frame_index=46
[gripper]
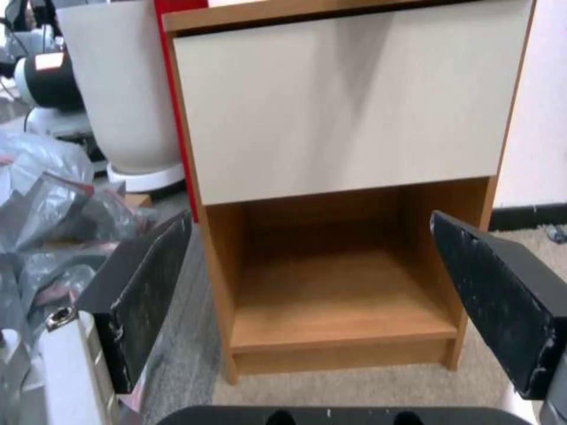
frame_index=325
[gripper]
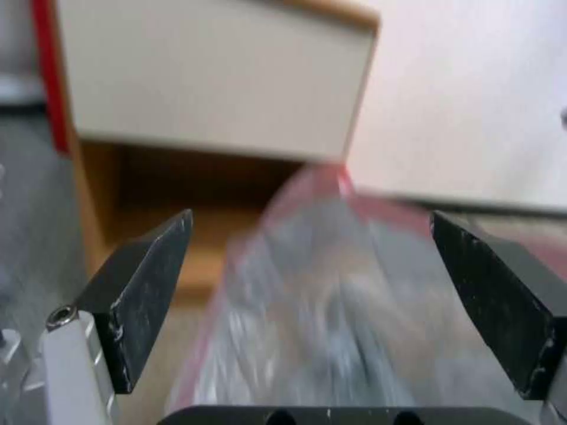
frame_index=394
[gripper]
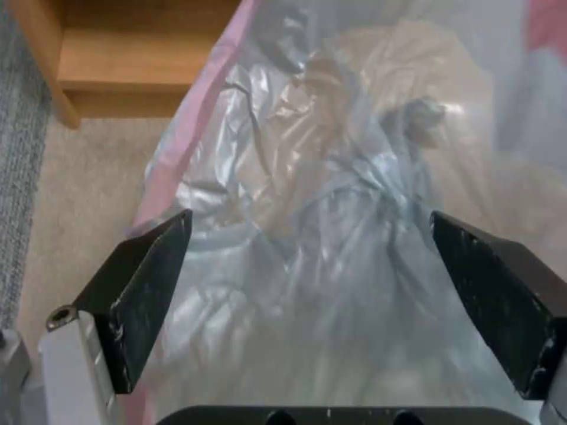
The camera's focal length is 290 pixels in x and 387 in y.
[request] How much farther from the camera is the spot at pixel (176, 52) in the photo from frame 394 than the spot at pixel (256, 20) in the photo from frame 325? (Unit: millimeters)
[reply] 89 mm.
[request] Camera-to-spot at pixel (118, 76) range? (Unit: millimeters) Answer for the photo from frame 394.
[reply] 385 mm.
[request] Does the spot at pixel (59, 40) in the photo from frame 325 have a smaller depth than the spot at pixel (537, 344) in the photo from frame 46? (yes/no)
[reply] No.
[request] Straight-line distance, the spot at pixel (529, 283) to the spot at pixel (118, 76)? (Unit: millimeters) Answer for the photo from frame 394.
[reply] 447 mm.
